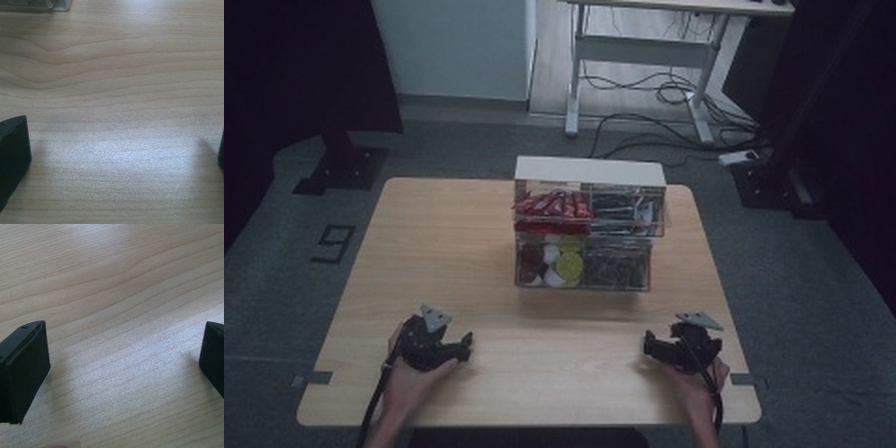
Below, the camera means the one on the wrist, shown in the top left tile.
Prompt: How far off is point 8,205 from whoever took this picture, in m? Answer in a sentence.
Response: From where the picture was taken, point 8,205 is about 0.090m away.

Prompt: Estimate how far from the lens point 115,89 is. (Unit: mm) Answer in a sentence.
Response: Point 115,89 appears at a camera distance of 118mm.

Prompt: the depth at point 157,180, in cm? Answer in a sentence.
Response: The distance between the lens and point 157,180 is 9.6cm.

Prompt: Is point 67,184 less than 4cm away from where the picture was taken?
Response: no

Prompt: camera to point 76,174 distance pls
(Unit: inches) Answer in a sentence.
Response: From the viewpoint of this photo, point 76,174 is 3.8in away.

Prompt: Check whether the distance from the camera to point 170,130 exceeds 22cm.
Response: no

